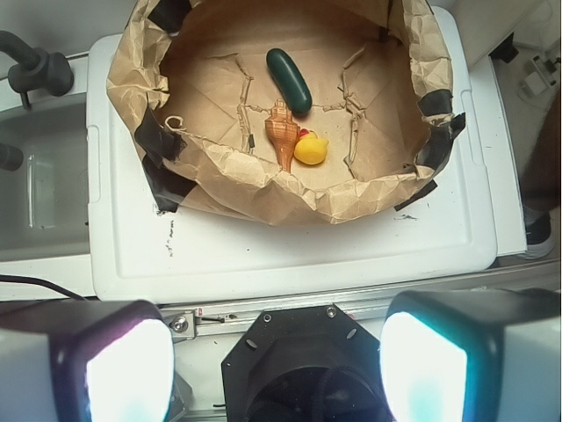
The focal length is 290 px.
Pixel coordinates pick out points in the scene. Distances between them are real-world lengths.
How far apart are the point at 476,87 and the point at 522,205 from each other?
0.448 ft

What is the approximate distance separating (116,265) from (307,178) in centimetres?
21.3

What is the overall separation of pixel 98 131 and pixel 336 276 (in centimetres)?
29.1

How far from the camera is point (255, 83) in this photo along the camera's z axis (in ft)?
0.997

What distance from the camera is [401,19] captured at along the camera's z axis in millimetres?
205

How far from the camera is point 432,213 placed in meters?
0.288

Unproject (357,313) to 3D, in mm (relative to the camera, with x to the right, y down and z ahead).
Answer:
(89, 96, 280)

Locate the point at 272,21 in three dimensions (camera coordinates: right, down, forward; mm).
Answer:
(6, -204, 296)

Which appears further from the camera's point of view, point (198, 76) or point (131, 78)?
point (198, 76)

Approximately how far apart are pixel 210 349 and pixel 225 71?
287mm

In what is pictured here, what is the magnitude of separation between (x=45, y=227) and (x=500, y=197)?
48.8cm

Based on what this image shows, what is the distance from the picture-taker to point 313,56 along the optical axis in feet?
0.995

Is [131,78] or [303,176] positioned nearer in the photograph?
[131,78]

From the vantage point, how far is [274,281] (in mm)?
285

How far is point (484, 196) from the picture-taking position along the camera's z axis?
28.7 centimetres

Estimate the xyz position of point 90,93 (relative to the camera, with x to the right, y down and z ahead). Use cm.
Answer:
(-19.6, -13.4, 30.7)

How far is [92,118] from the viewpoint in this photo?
304mm

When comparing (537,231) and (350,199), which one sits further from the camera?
(537,231)

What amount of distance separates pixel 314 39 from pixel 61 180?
315 millimetres

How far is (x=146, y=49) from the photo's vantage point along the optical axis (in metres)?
0.213

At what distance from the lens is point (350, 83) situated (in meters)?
0.298
